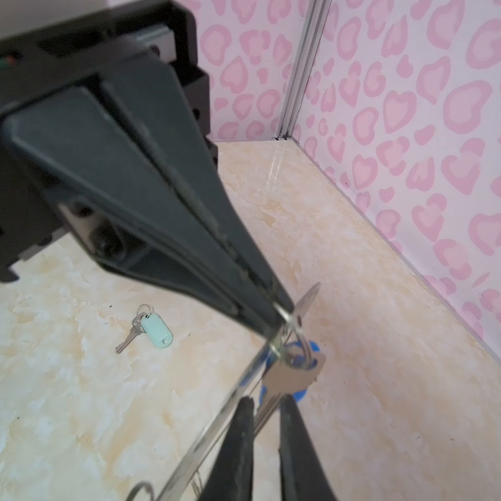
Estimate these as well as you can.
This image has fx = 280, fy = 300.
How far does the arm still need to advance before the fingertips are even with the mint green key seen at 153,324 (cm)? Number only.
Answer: 21.2
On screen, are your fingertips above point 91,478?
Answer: yes
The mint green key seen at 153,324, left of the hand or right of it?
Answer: left
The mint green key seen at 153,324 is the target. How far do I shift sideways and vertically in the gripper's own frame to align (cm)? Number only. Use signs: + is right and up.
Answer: [-14.3, -14.5]
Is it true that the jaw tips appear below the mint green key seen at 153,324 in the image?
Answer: yes
